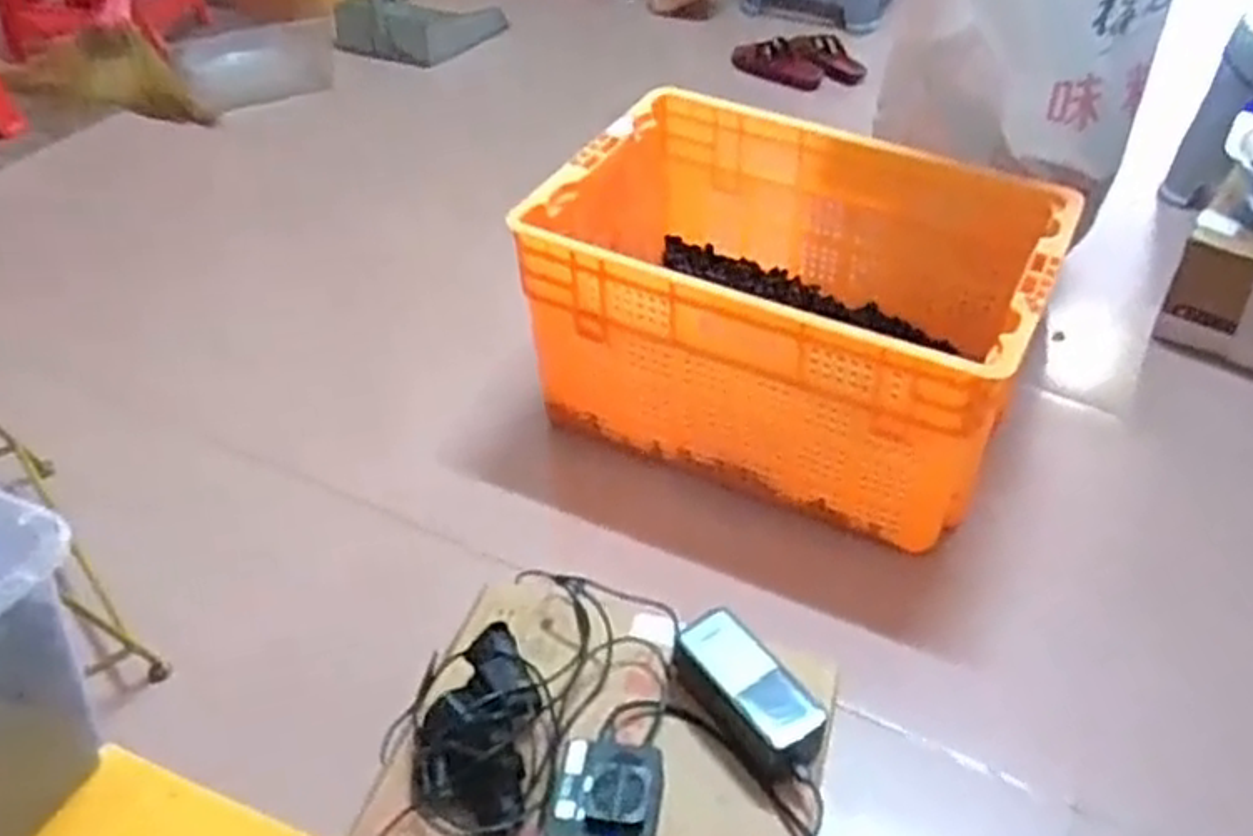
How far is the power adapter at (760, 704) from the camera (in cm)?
83.0
